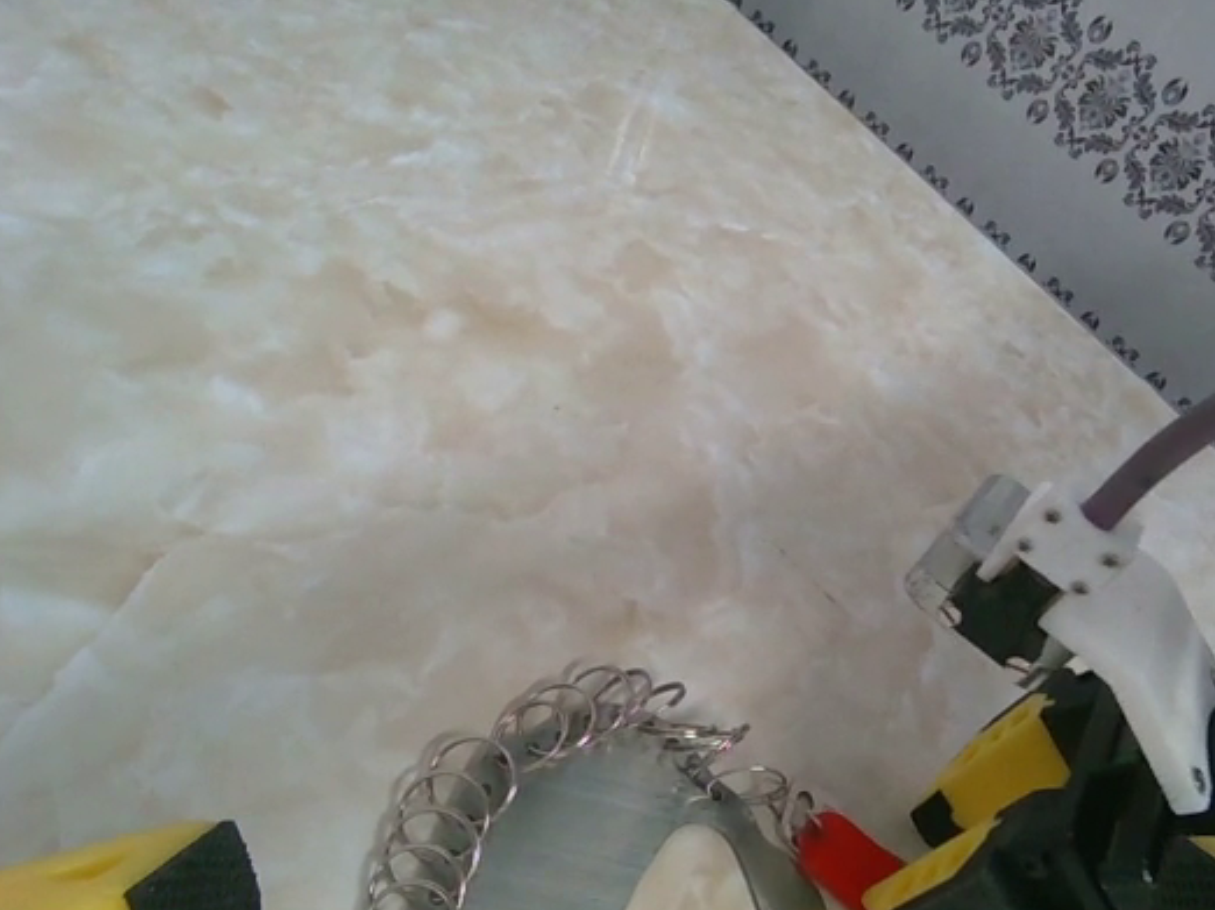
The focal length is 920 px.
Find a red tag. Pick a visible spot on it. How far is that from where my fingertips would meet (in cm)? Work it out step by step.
Where the fingertips would meet: at (704, 877), depth ≈ 9.4 cm
Red tag: at (843, 862), depth ≈ 26.6 cm
Ahead = object depth - fingertip depth = 26.6 - 9.4 = 17.2 cm
Right of the fingertips ≈ 4.2 cm
Down from the fingertips ≈ 5.9 cm
Distance = √(ahead² + right² + down²) = √(17.2² + 4.2² + 5.9²) = 18.7 cm
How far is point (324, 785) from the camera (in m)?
0.230
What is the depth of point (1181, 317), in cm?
58.7
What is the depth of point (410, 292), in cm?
33.6
